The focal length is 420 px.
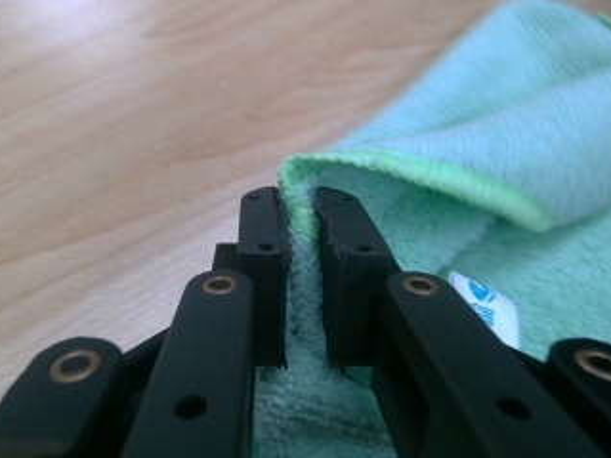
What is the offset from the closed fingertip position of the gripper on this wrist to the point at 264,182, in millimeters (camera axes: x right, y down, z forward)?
(-14, -18, 27)

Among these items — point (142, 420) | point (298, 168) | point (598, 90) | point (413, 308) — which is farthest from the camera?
point (598, 90)

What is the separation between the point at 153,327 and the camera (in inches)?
4.48

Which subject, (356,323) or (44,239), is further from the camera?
(44,239)

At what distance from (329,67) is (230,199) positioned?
71 millimetres

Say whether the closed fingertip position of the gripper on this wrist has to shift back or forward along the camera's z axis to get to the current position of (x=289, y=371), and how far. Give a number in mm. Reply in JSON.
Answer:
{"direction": "back", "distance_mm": 20}

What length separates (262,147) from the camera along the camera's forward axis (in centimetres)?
14.4

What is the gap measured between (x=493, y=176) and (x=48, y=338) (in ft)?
0.43

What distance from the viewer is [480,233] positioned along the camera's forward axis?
12.5 centimetres

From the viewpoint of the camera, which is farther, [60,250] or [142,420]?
[60,250]

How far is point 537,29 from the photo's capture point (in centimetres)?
17.2

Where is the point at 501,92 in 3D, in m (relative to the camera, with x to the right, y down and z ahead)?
(0.072, -0.051, 0.160)

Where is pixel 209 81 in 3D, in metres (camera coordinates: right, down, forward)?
(-0.036, -0.055, 0.153)

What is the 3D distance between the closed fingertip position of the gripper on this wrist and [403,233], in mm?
28

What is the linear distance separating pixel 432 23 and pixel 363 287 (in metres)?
0.15

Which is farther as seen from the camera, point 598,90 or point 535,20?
point 535,20

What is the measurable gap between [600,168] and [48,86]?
0.620ft

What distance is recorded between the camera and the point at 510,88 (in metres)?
0.16

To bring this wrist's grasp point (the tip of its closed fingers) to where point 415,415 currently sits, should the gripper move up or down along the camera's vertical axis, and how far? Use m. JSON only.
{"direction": "down", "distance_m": 0.029}

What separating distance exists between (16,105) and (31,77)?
0.044 feet

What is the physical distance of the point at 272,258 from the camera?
0.269 feet

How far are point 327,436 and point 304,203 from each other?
0.06 metres

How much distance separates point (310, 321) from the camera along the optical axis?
0.10 m

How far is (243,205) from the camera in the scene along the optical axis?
101 mm

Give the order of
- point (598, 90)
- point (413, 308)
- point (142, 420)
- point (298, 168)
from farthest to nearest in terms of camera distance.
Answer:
point (598, 90)
point (298, 168)
point (413, 308)
point (142, 420)

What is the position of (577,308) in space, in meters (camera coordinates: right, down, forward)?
(0.075, 0.022, 0.120)

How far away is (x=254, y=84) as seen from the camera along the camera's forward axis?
0.510ft
